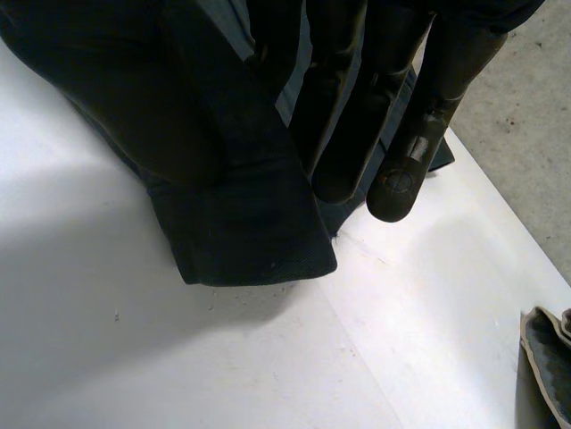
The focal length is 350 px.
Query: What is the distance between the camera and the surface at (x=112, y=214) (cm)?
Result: 13.7 centimeters
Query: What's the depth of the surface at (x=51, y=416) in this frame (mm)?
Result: 95 millimeters
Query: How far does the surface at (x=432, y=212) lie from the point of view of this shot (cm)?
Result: 34.4 centimeters
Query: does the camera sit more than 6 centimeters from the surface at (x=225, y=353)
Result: yes
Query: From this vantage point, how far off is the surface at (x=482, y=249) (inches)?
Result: 14.9 inches
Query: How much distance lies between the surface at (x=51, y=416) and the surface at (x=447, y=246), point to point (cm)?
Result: 31.5 centimeters
